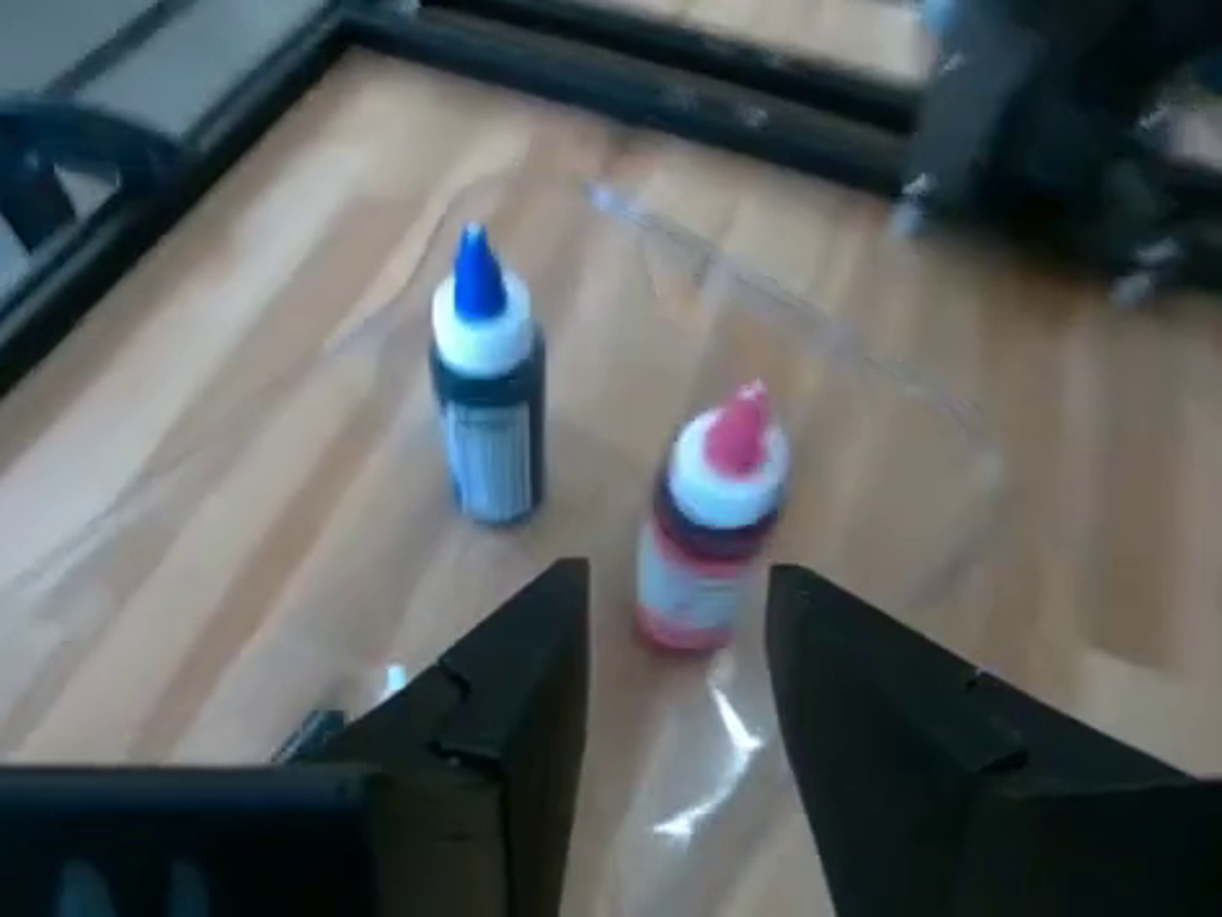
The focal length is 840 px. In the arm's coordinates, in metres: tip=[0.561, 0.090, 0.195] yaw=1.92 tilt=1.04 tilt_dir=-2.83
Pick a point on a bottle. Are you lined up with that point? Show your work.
Bottle: at (489, 339)
Spot straight below the gripper: (622, 894)
Offset right in the image ≈ -0.043 m
Offset up in the image ≈ 0.115 m
Image right, in the arm's axes = (cos(yaw), sin(yaw)) = (cos(1.92), sin(1.92)) = (-0.342, 0.940)
Image up, in the arm's axes = (-sin(yaw), cos(yaw)) = (-0.940, -0.342)
Move = offset right × image right + offset up × image up = -0.043 × (-0.342, 0.940) + 0.115 × (-0.940, -0.342) = (-0.093, -0.080) m
Goal = tip + move = (0.561, 0.090) + (-0.093, -0.080) = (0.468, 0.010) m
Length of the move = √((-0.093)² + (-0.080)²) = 0.123 m
Lined up (within 0.02 m)? 0.123 ≥ 0.02, so no
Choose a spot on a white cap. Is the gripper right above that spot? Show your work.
White cap: at (729, 455)
Spot straight below the gripper: (622, 894)
Offset right in the image ≈ 0.019 m
Offset up in the image ≈ 0.073 m
Image right, in the arm's axes = (cos(yaw), sin(yaw)) = (cos(1.92), sin(1.92)) = (-0.342, 0.940)
Image up, in the arm's axes = (-sin(yaw), cos(yaw)) = (-0.940, -0.342)
Move = offset right × image right + offset up × image up = 0.019 × (-0.342, 0.940) + 0.073 × (-0.940, -0.342) = (-0.075, -0.007) m
Goal = tip + move = (0.561, 0.090) + (-0.075, -0.007) = (0.486, 0.083) m
Length of the move = √((-0.075)² + (-0.007)²) = 0.075 m
Lined up (within 0.02 m)? 0.075 ≥ 0.02, so no
